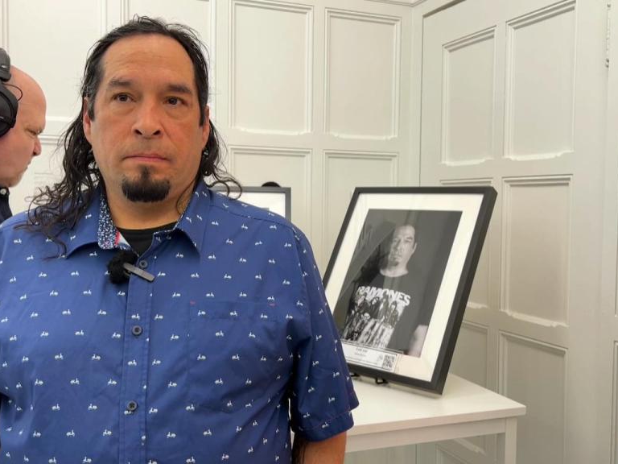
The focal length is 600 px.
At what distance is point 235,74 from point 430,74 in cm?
78

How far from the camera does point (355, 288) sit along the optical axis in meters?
1.87

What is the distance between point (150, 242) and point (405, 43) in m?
1.80

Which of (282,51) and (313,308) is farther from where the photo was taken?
(282,51)

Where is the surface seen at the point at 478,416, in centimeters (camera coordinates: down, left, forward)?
(46, -42, 151)

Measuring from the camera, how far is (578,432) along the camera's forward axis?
5.75 feet

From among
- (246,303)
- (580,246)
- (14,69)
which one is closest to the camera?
(246,303)

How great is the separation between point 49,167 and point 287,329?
1381 millimetres

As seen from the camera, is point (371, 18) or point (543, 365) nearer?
point (543, 365)

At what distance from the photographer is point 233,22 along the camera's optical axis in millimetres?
2221

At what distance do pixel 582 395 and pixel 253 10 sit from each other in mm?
1724

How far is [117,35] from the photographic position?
3.44ft

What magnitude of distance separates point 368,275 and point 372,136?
797 mm

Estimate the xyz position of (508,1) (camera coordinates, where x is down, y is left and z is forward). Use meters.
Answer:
(-0.77, -0.66, 2.01)

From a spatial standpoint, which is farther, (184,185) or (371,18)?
(371,18)

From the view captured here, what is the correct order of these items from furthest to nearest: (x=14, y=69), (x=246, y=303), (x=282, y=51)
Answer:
(x=282, y=51), (x=14, y=69), (x=246, y=303)

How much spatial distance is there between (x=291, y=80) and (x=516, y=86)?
829 mm

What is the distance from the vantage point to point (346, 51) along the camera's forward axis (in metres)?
2.40

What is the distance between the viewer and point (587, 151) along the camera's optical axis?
1.72 metres

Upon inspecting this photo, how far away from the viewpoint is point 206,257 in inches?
39.3

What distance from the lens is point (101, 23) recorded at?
2065 millimetres

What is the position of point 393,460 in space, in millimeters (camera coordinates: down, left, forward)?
(926, -344, 2437)

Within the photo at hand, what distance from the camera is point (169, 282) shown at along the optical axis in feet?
3.18
